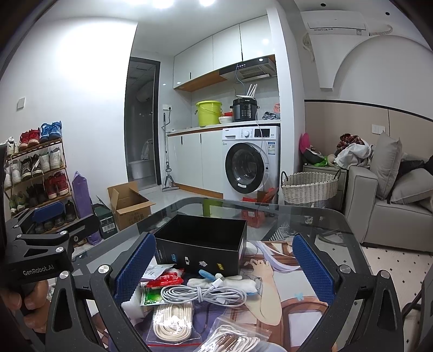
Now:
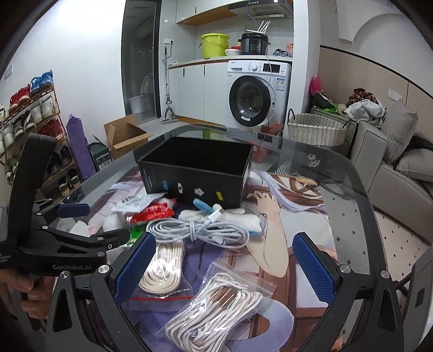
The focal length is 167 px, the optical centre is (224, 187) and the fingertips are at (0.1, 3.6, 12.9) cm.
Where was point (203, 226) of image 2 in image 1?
[208, 290]
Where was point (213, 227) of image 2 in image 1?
[216, 291]
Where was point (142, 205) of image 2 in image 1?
[156, 274]
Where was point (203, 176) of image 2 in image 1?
[206, 252]
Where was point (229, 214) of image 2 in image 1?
[229, 280]
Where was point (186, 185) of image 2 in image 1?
[192, 258]
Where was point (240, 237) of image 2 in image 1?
[239, 298]
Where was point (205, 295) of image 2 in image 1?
[212, 340]
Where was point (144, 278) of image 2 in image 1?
[161, 330]
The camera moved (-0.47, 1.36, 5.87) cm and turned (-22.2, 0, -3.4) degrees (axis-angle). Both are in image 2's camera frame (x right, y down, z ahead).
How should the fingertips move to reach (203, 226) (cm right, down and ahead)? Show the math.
Match in image 1: (208, 290)
Lens distortion: too large to triangulate
Depth ~ 19.3 cm
Right of the camera = (x - centre x) * depth / focal length = (203 - 224) * 19.3 / 167 = -2.4 cm
Down from the camera = (y - centre y) * depth / focal length = (226 - 187) * 19.3 / 167 = 4.5 cm
Offset = (right, down, depth) - fingertips = (-2.4, 4.5, 19.3) - (0.1, 3.6, 12.9) = (-2.5, 0.9, 6.4) cm
Is that point where the fingertips would close? no
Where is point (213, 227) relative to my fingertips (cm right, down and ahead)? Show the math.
Match in image 1: (216, 291)
Lens distortion: too large to triangulate
Depth ~ 19.7 cm
Right of the camera = (x - centre x) * depth / focal length = (213 - 224) * 19.7 / 167 = -1.3 cm
Down from the camera = (y - centre y) * depth / focal length = (227 - 187) * 19.7 / 167 = 4.7 cm
Offset = (right, down, depth) - fingertips = (-1.3, 4.7, 19.7) - (0.1, 3.6, 12.9) = (-1.4, 1.1, 6.8) cm
Is that point where the fingertips would close? no
